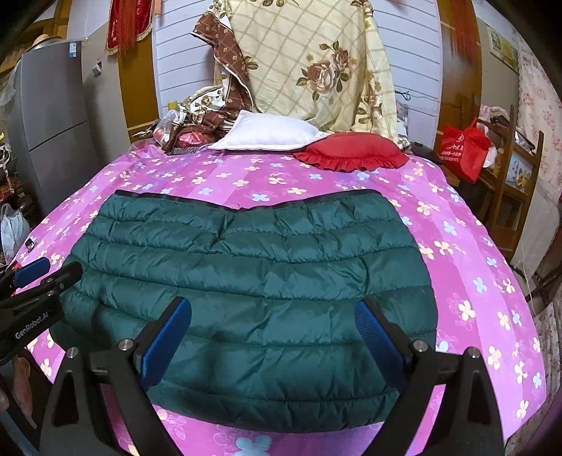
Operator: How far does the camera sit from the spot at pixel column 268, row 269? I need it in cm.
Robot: around 19.3 centimeters
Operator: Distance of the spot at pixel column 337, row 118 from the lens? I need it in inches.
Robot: around 36.8 inches
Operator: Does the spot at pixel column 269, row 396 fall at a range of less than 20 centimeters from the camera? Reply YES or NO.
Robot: YES
